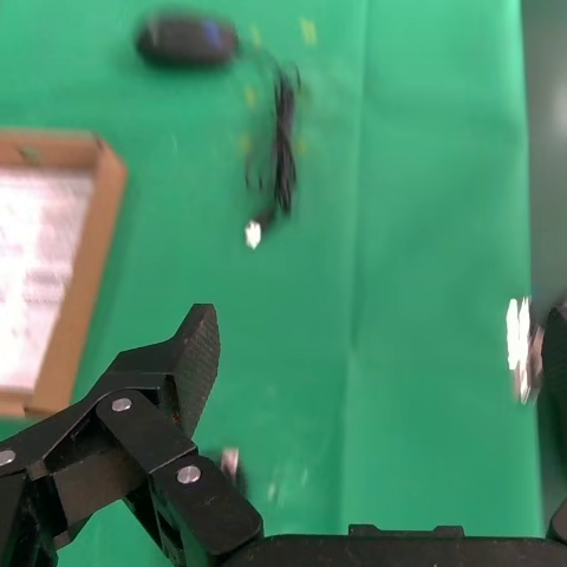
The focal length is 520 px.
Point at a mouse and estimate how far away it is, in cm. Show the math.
Location: (183, 40)
Opposite edges: (137, 40), (238, 40)
Span in pixels = 238 - 137 = 101 px
Actual span ≈ 9.7 cm
Distance = focal length · actual span / span in pixels = 520 · 9.7 / 101 = 49.9 cm
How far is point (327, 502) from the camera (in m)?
0.385
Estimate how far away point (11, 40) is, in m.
0.529
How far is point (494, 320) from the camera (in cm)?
41.6
